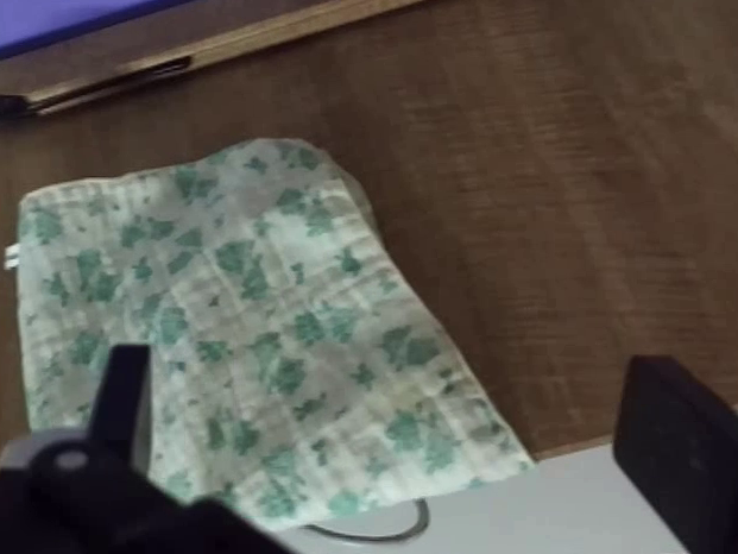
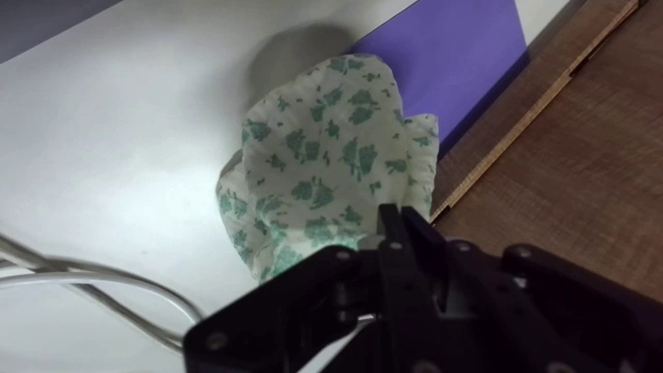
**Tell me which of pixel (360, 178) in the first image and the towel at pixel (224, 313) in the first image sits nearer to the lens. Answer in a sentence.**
Comparing pixel (360, 178) in the first image with the towel at pixel (224, 313) in the first image, the nearer to the camera is the towel at pixel (224, 313) in the first image.

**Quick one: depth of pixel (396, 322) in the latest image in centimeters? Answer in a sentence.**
The depth of pixel (396, 322) in the latest image is 8.3 centimetres.

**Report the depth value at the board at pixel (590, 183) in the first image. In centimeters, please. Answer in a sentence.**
The z-distance from the camera to the board at pixel (590, 183) in the first image is 38.2 centimetres.

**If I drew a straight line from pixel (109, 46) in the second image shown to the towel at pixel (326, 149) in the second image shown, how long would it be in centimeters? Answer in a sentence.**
In the real scene, pixel (109, 46) in the second image shown and the towel at pixel (326, 149) in the second image shown are separated by 16.7 centimetres, point to point.

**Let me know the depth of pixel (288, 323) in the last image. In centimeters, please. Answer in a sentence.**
From where the picture was taken, pixel (288, 323) in the last image is about 9.5 centimetres away.

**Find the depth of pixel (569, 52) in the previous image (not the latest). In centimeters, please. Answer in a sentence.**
Pixel (569, 52) in the previous image (not the latest) lies at roughly 41.7 centimetres from the camera.

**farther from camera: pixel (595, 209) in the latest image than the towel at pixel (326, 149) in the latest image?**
yes

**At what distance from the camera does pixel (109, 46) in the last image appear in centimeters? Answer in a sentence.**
Looking through the camera, pixel (109, 46) in the last image is about 24.8 centimetres away.

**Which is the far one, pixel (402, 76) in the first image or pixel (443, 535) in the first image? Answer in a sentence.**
When pixel (402, 76) in the first image and pixel (443, 535) in the first image are compared by camera distance, the farther is pixel (443, 535) in the first image.

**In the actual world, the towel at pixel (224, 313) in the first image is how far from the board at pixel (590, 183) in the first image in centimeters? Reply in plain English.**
Straight-line distance, the towel at pixel (224, 313) in the first image to the board at pixel (590, 183) in the first image: 16.2 centimetres.

